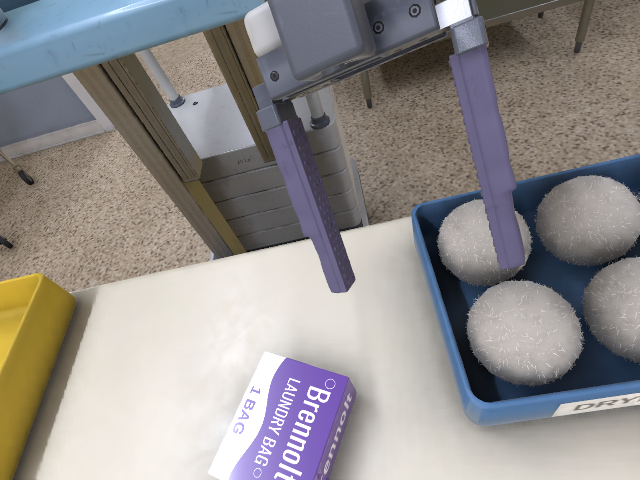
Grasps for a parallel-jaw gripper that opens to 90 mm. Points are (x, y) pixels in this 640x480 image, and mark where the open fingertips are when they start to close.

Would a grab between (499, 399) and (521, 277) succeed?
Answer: Yes

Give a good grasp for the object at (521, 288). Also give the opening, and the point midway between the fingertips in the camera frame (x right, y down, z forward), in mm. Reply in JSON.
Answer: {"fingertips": [[451, 311], [602, 366]], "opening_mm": 88, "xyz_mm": [126, 61, 250]}

